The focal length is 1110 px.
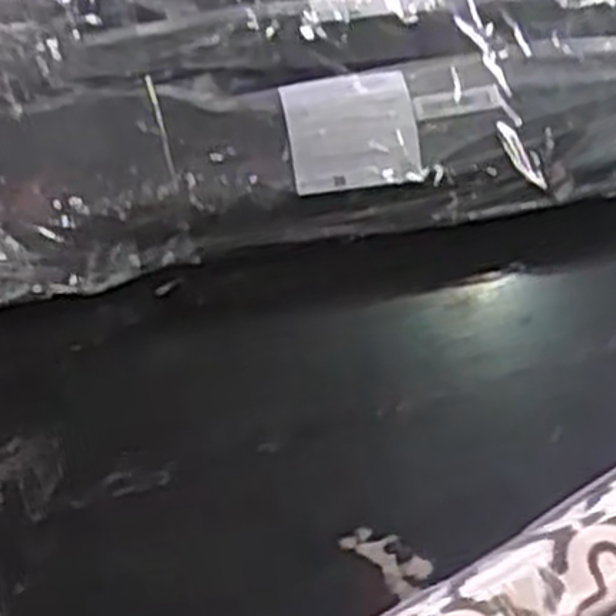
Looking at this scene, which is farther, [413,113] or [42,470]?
[413,113]

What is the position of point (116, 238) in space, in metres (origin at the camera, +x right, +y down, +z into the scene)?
(-0.141, -0.051, 0.866)

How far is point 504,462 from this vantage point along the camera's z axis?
29.69 inches

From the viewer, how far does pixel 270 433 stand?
30.73 inches

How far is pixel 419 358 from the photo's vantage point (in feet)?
2.700

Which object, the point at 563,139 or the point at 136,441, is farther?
the point at 563,139

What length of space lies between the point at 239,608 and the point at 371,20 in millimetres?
483

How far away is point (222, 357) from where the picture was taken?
33.19 inches

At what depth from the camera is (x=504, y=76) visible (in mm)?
885

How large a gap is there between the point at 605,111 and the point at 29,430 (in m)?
0.492

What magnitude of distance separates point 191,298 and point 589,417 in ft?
1.035

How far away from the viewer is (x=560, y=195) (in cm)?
89.7

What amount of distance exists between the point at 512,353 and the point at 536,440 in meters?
0.089

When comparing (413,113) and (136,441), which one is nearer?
(136,441)

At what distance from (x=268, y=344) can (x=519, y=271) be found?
0.681ft

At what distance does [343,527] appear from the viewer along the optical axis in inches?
29.08

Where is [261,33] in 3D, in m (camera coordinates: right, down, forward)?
(-0.034, -0.212, 0.894)

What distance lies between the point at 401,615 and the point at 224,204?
0.354 m

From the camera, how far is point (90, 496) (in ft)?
2.491

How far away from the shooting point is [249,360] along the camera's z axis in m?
0.836

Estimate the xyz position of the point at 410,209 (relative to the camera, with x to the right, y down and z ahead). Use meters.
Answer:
(0.083, -0.078, 0.894)
